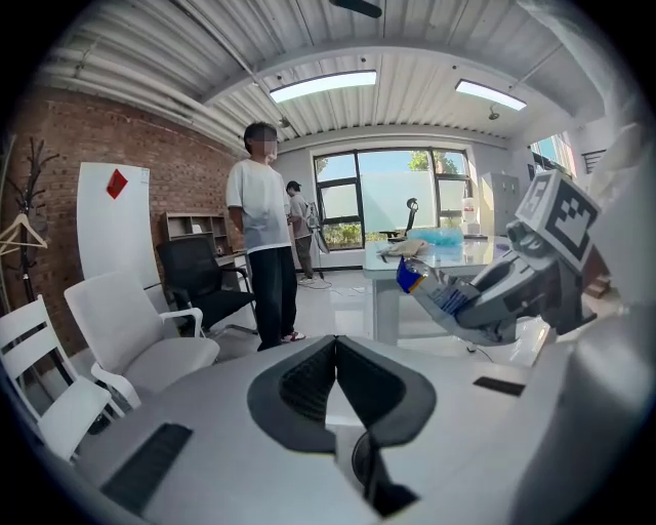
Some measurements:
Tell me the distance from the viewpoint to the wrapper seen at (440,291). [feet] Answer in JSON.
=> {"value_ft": 0.5}
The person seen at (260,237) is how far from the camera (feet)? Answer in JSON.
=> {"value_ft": 2.9}
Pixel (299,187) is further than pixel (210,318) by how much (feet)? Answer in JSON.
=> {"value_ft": 5.1}
